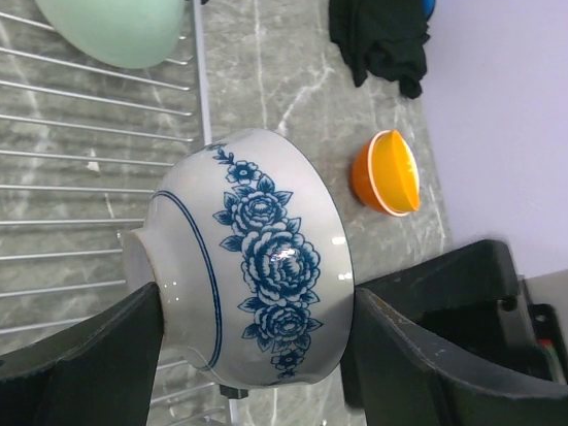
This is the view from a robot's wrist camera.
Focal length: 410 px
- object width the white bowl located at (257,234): 7 centimeters
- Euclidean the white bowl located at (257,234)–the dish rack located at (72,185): 26 centimeters
